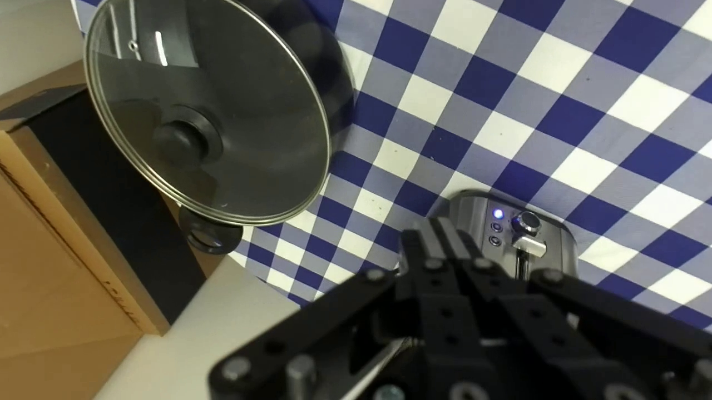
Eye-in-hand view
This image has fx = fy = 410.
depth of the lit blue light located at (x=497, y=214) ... 38 centimetres.
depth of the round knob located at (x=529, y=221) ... 36 centimetres.
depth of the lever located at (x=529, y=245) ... 34 centimetres.
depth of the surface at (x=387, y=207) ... 54 centimetres.
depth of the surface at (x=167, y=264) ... 104 centimetres.
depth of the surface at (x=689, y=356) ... 9 centimetres.
